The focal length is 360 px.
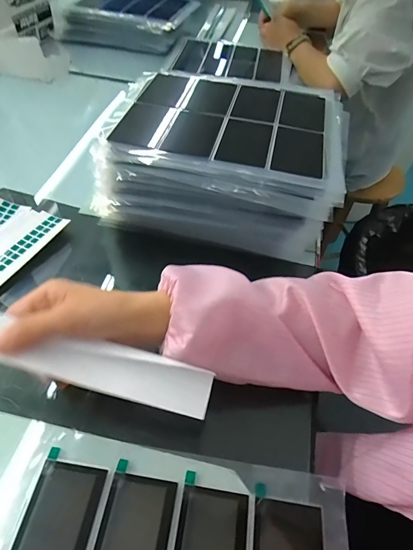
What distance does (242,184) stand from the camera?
0.356 meters

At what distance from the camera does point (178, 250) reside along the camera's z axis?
48.0cm

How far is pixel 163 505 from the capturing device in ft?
0.910

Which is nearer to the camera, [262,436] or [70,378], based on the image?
[70,378]

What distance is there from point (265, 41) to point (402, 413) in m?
1.010

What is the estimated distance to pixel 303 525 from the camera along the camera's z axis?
0.275 meters

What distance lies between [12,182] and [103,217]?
0.653 metres

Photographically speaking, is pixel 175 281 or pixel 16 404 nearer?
pixel 175 281

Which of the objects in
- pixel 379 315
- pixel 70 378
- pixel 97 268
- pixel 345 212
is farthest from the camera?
pixel 345 212

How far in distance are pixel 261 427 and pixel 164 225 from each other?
0.257m

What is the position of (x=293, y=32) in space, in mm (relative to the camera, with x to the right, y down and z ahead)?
(226, -633, 925)

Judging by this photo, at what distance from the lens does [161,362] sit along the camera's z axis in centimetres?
27.2

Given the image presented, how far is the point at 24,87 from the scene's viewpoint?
2.549ft

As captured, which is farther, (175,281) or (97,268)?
(97,268)

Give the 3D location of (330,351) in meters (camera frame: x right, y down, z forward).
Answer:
(0.109, 0.067, 0.313)

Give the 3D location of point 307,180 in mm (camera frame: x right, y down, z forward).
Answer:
(99, -92, 348)

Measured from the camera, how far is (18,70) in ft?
2.374

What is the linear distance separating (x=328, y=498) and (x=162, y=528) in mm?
133

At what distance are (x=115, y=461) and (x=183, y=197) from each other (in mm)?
262

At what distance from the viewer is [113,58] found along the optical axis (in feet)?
2.882

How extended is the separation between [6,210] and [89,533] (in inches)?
15.42

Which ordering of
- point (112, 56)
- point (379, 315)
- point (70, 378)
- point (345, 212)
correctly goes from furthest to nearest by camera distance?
1. point (345, 212)
2. point (112, 56)
3. point (379, 315)
4. point (70, 378)

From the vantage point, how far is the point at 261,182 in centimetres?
35.2
